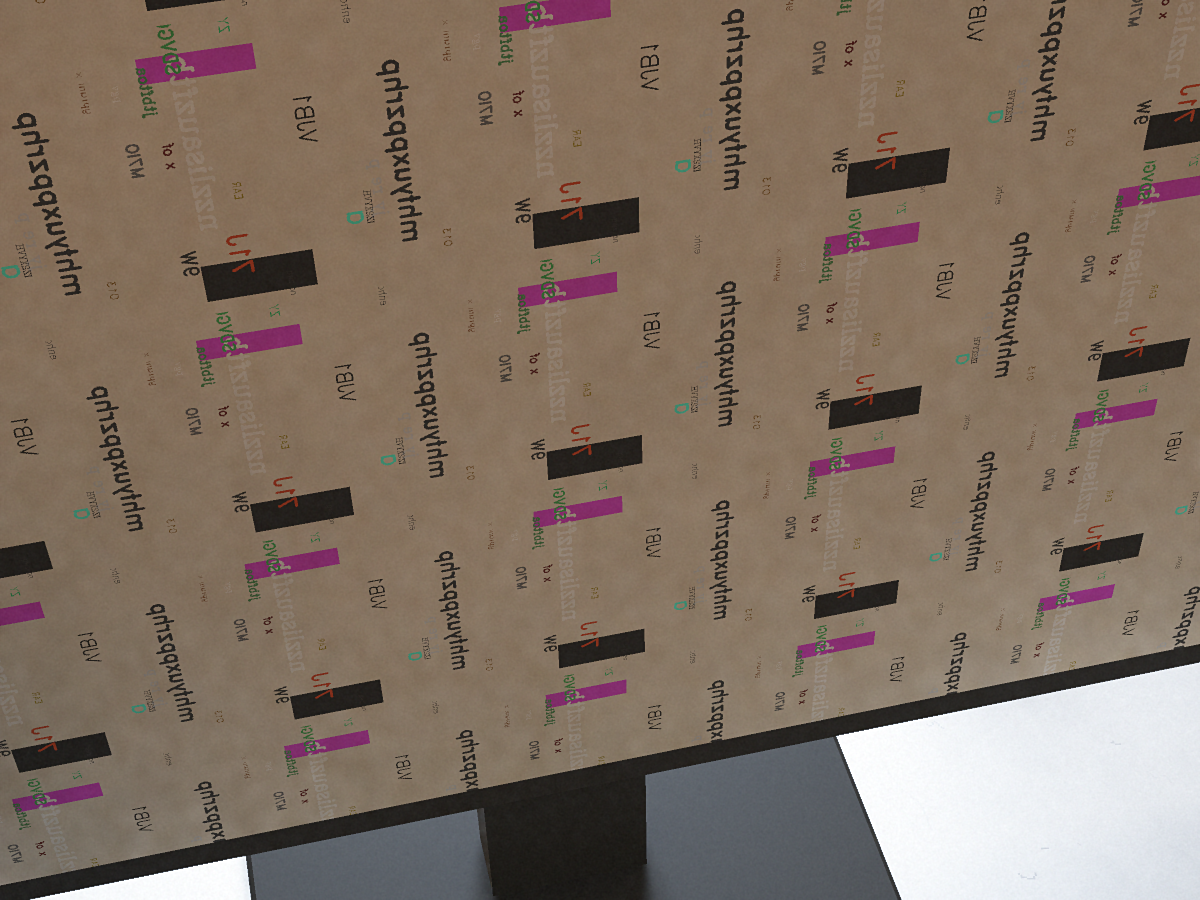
> Is the spot at pixel x=730, y=825 more distant from the camera than 13 inches? Return a boolean.
True
> Which is at less depth: the spot at pixel x=439, y=282 or the spot at pixel x=983, y=420?
Looks like the spot at pixel x=439, y=282.
> Give me the depth of the spot at pixel x=726, y=457. Roughly is fine.
The camera is 22 inches from the spot at pixel x=726, y=457.
> What is the Euclidean distance between the spot at pixel x=439, y=282 and the spot at pixel x=166, y=860? Roughly is fine.
Best guess: 9 inches.
> How far into the scene is the spot at pixel x=166, y=860, counting from the camera? Roughly is fine.
I'd estimate 25 inches.
> what is distance between the spot at pixel x=983, y=420 and the spot at pixel x=726, y=457
Roughly is fine.
Looks like 3 inches.
> Can you tell how far the spot at pixel x=267, y=595 is from the camera? Roughly is fine.
22 inches or so.
> Roughly how far is the spot at pixel x=213, y=741 from the spot at pixel x=730, y=825 in the actual scene? Roughly is fine.
Around 8 inches, point to point.
